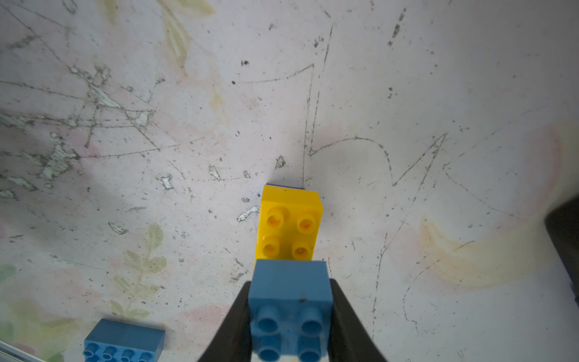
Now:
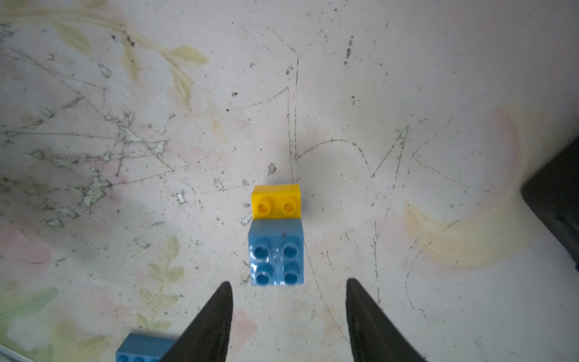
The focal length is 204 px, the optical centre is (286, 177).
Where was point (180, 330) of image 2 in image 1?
[160, 320]
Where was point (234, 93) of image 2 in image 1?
[244, 62]
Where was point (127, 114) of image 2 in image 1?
[100, 69]
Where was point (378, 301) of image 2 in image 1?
[373, 312]
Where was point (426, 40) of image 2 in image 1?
[494, 29]
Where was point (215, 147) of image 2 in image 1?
[213, 127]
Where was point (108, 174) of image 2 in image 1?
[75, 144]
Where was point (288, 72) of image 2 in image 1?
[316, 44]
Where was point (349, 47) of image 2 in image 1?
[399, 23]
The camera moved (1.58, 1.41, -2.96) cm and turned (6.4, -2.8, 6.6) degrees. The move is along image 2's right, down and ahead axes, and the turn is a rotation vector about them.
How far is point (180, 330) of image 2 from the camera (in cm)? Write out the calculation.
Same point in image 1: (160, 320)
Lens distortion: small, but non-square pixels can throw off triangulation
Depth by eye ≈ 22.6 cm
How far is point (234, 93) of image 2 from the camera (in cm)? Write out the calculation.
Same point in image 1: (244, 62)
Lens distortion: small, but non-square pixels can throw off triangulation
Depth by eye ≈ 16.8 cm
